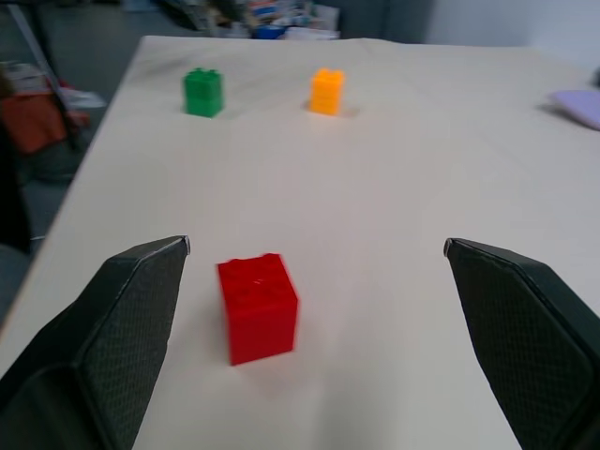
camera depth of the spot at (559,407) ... 60 millimeters.
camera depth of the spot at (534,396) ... 65 millimeters.
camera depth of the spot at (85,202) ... 250 millimeters.
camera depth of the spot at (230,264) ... 166 millimeters.
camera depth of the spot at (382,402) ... 152 millimeters.
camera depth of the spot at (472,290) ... 88 millimeters.
